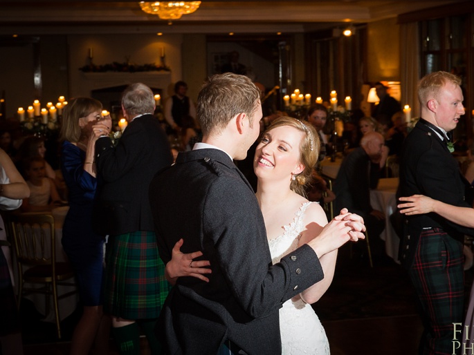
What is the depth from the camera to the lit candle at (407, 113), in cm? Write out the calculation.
Opposite edges: (407, 104), (407, 123)
Actual size across the view: about 21.7 cm
Apparent size = 123 - 104 = 19 px
Focal length: about 670 px
Distance = focal length * actual size / apparent size = 670 * 21.7 / 19 = 765.2 cm
